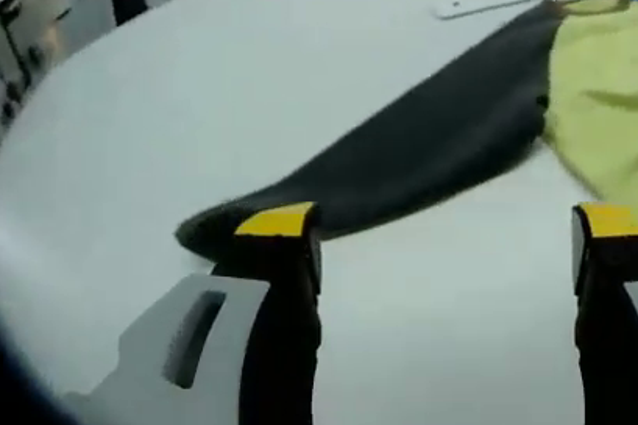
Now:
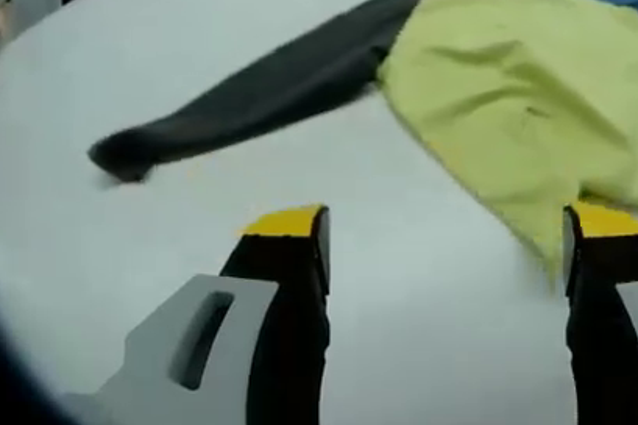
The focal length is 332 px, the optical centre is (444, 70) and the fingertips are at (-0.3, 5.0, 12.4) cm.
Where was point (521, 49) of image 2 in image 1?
out of view
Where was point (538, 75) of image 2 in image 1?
out of view
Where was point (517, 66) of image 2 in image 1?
out of view
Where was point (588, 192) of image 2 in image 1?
out of view
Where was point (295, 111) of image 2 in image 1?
[457, 181]
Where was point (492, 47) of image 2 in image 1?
out of view
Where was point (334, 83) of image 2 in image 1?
[500, 143]
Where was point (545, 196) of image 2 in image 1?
out of view
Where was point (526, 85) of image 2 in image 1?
out of view
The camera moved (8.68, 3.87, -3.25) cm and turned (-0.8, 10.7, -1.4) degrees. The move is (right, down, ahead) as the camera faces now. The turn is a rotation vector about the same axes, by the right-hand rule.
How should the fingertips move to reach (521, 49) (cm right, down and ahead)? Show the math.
Match in image 1: out of view, so can't triangulate
Depth by eye ≈ 31.3 cm
Right of the camera = (x - centre x) · depth / focal length = (521 - 444) · 31.3 / 332 = 7.3 cm
Down from the camera = (y - centre y) · depth / focal length = (49 - 70) · 31.3 / 332 = -2.0 cm
From the fingertips = (right, down, depth) - fingertips = (7.3, -2.0, 31.3) - (-0.3, 5.0, 12.4) = (7.6, -7.0, 18.9) cm
Is that point where the fingertips would close? no
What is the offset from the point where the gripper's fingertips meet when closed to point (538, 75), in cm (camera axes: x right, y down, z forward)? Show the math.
Match in image 1: out of view, so can't triangulate
Depth by eye ≈ 28.2 cm
Right of the camera ≈ 8.3 cm
Down from the camera ≈ 0.5 cm
From the fingertips = (right, down, depth) - fingertips = (8.3, 0.5, 28.2) - (-0.3, 5.0, 12.4) = (8.6, -4.5, 15.8) cm
Is that point where the fingertips would close? no
